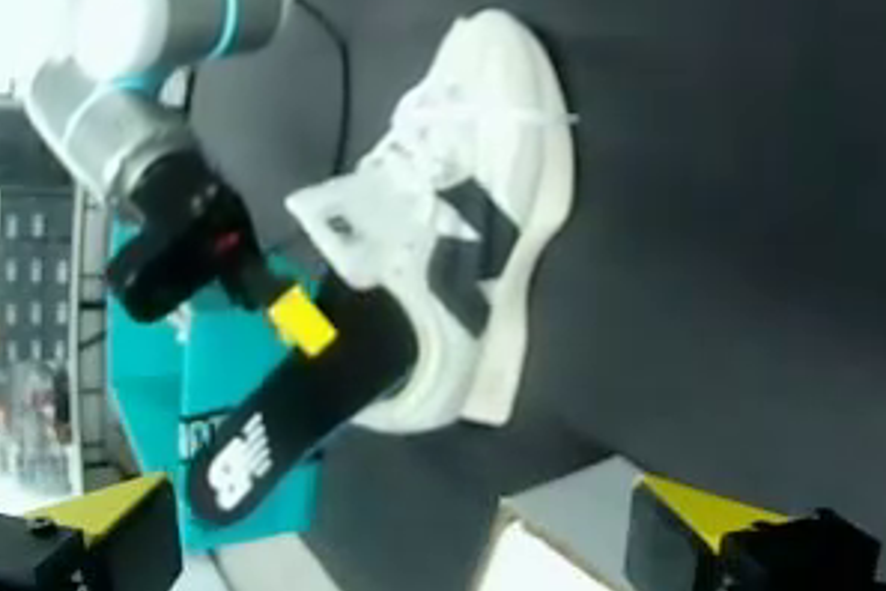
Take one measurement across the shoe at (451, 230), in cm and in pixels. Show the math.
True size ≈ 23.0 cm
Edge pixels: (407, 92), (509, 413)
Size in pixels = √((509 − 407)² + (413 − 92)²) = 337 px
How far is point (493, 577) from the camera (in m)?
0.305
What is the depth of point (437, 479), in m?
0.498
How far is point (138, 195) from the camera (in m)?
0.426
